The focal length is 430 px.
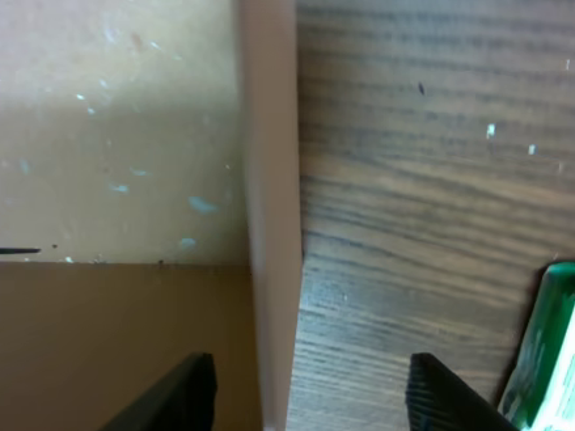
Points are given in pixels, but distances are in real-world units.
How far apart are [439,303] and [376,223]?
0.048 meters

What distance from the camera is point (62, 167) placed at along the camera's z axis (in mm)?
173

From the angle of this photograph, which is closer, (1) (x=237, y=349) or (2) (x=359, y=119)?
(1) (x=237, y=349)

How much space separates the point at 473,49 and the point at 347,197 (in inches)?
2.72

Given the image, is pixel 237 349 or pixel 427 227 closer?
pixel 237 349

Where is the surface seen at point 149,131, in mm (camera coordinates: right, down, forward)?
(-52, -32, 165)

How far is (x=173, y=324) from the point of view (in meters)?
0.145

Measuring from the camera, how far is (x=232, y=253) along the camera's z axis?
18.1cm

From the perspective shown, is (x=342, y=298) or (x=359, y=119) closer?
(x=359, y=119)

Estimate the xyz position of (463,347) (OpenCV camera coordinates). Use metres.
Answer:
(0.081, 0.061, 0.191)

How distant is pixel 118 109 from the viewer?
16.3 cm

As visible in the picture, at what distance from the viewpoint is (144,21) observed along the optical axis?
15.1 cm

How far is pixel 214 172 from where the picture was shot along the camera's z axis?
168 millimetres

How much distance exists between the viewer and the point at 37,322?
0.144 m

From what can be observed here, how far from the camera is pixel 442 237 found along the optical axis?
172 mm

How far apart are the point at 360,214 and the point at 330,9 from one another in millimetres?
76

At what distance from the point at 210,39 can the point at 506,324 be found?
0.557 feet

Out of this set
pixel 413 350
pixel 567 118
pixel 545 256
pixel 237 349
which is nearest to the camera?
pixel 237 349

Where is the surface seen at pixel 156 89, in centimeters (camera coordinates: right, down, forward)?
(-4.8, -4.6, 15.9)

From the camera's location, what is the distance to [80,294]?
162 millimetres

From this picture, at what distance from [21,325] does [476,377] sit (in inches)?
7.46

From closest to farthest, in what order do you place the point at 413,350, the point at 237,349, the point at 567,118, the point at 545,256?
the point at 237,349 → the point at 567,118 → the point at 545,256 → the point at 413,350
